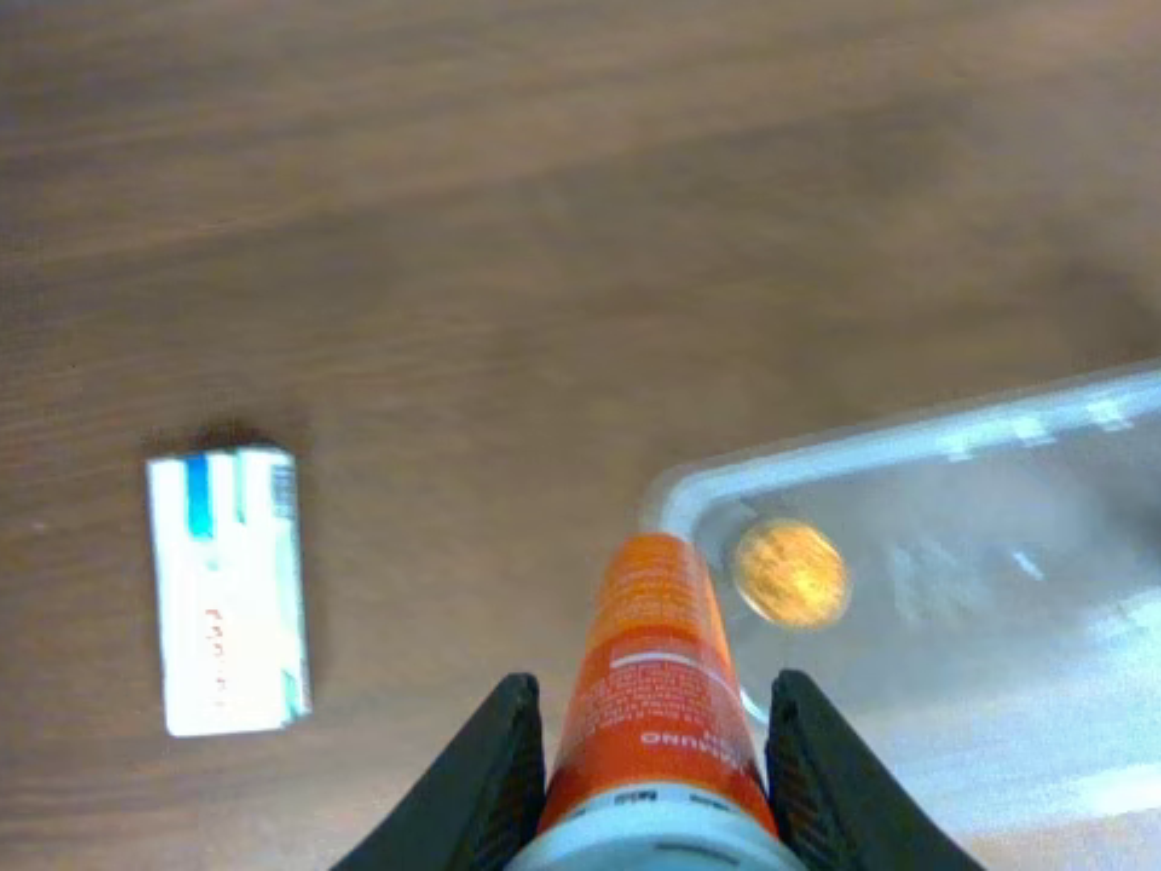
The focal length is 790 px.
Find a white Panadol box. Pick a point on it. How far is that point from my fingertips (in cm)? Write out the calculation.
Where the fingertips would meet: pixel (657, 715), depth ≈ 9.5 cm
White Panadol box: pixel (218, 492), depth ≈ 34.8 cm
Forward = object depth - fingertip depth = 34.8 - 9.5 = 25.3 cm
Right of the fingertips ≈ -19.8 cm
Down from the fingertips ≈ -0.9 cm
Straight-line distance = √(forward² + right² + down²) = √(25.3² + (-19.8)² + (-0.9)²) = 32.1 cm
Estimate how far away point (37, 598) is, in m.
0.373
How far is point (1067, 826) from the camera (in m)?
0.350
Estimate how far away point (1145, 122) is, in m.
0.376
